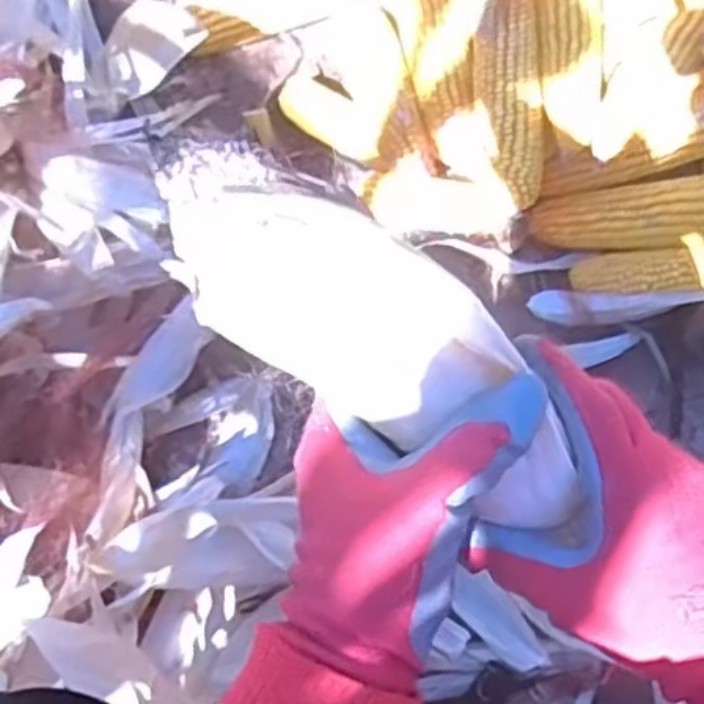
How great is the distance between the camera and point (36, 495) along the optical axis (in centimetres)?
66.1

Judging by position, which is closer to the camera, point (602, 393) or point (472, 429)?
point (472, 429)

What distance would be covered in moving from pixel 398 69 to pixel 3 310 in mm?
397

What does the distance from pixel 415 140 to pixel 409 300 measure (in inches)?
20.44

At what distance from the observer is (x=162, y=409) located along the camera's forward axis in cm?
76.3

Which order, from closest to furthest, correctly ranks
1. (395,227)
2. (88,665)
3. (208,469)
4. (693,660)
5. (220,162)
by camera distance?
(220,162)
(693,660)
(88,665)
(208,469)
(395,227)

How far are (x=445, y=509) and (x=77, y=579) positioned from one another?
0.400 metres

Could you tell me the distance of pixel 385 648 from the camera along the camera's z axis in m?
0.295

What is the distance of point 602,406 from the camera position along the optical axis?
326mm

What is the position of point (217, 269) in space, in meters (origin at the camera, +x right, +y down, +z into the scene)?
(-0.041, -0.025, 0.280)

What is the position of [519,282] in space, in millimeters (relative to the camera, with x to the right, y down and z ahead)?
(152, -62, 795)

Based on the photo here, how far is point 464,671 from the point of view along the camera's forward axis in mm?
670

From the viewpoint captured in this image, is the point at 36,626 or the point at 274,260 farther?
the point at 36,626

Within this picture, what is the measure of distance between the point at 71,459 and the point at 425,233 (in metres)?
0.373

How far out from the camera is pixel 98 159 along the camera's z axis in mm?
813

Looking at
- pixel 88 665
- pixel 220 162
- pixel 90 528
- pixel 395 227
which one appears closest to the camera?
pixel 220 162

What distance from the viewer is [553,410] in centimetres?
32.7

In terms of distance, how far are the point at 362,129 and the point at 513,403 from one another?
585 millimetres

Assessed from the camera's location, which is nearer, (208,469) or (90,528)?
(90,528)

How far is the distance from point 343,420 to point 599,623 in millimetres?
123

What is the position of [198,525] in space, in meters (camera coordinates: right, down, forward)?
(-0.116, 0.133, 0.671)

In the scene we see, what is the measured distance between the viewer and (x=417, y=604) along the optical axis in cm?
29.7

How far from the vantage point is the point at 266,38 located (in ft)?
2.880
